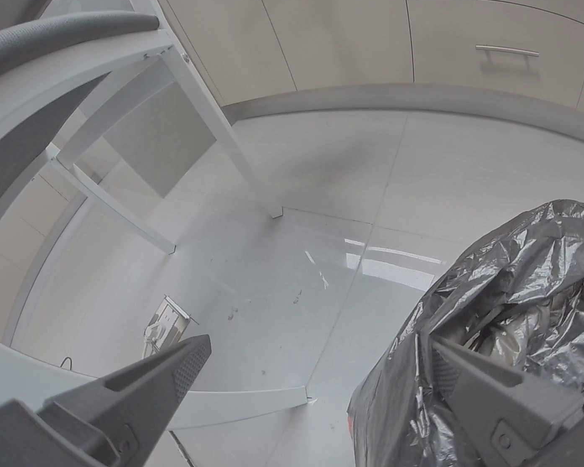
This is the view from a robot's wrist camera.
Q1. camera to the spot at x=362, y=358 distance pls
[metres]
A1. 0.281m

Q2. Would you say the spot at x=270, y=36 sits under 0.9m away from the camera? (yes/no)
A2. Yes

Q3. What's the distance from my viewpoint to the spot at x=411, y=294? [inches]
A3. 12.0in

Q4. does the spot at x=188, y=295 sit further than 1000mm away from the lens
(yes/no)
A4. No

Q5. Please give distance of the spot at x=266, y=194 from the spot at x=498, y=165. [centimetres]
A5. 53.1cm

